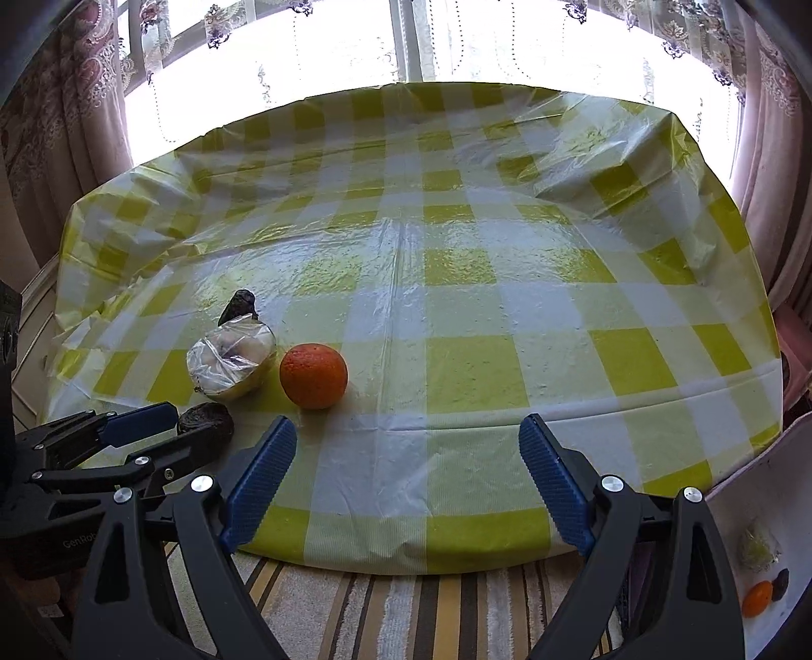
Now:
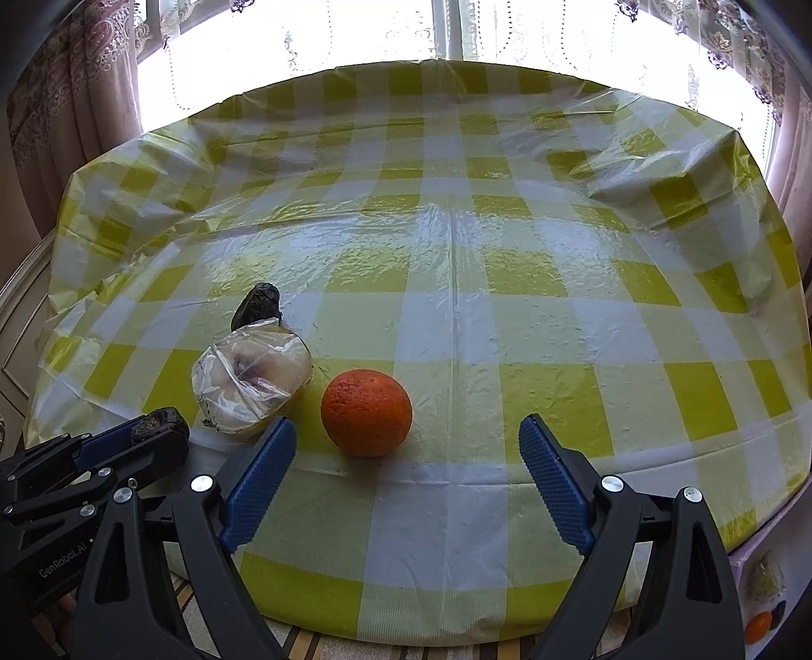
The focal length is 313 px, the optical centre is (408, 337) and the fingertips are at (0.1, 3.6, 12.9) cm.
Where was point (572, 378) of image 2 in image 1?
[491, 346]
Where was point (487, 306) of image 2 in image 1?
[422, 295]
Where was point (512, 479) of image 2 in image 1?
[431, 425]
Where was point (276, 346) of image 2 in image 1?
[250, 333]
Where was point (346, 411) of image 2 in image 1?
[293, 369]
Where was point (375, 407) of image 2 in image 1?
[314, 365]
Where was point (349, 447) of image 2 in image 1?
[299, 399]
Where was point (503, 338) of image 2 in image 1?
[432, 319]
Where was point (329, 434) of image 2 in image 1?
[285, 391]
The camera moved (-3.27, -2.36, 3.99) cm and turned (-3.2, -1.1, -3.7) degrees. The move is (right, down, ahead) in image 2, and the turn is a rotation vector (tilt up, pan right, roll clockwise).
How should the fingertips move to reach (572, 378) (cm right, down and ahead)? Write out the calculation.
In image 1: (491, 346)
Lens distortion: too large to triangulate
Depth by eye ~ 15.2 cm
Right of the camera ~ 8.9 cm
Down from the camera ~ 2.2 cm
Offset = (right, down, depth) - fingertips = (8.9, 2.2, 15.2) - (0.1, 3.6, 12.9) = (8.8, -1.4, 2.3) cm
Between the fingers? no
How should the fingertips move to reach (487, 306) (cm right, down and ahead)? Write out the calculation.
In image 1: (422, 295)
Lens distortion: small
Without the rotation = (422, 295) rotated by (3.2, 1.1, 3.7) degrees = (431, 278)
Shift in x = 431 - 487 = -56 px
Pixels from centre = 431 - 408 = 23 px
Depth = (focal length * move right - pixels from centre * move ahead) / shift = (313 * (-3.27) - 23 * 3.99) / (-56) = (-1023.51 - 91.77) / (-56) = -1115.28 / (-56) = 19.9 cm
Right of the camera = (x - centre x) * depth / focal length = (487 - 408) * 19.9 / 313 = 5.0 cm
Down from the camera = (y - centre y) * depth / focal length = (306 - 337) * 19.9 / 313 = -2.0 cm
Offset = (right, down, depth) - fingertips = (5.0, -2.0, 19.9) - (0.1, 3.6, 12.9) = (4.9, -5.6, 7.0) cm
Between the fingers? no
